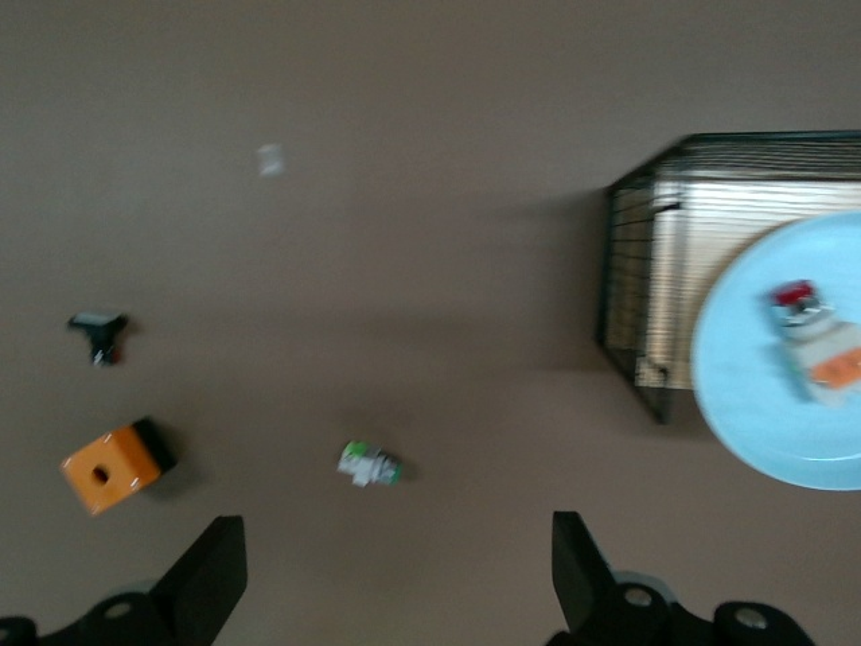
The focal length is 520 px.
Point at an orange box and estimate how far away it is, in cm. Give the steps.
Position in the image: (127, 458)
Edges: (102, 438), (134, 492)
Span in pixels = √((134 - 102)² + (492 - 438)²) = 63 px
Physical span ≈ 7.1 cm
Distance from the camera = focal length · physical span / span in pixels = 520 · 7.1 / 63 = 58.6 cm
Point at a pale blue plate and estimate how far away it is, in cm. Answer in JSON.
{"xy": [802, 443], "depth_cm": 35.9}
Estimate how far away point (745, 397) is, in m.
0.363
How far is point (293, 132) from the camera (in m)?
0.550
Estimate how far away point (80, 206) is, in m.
0.607
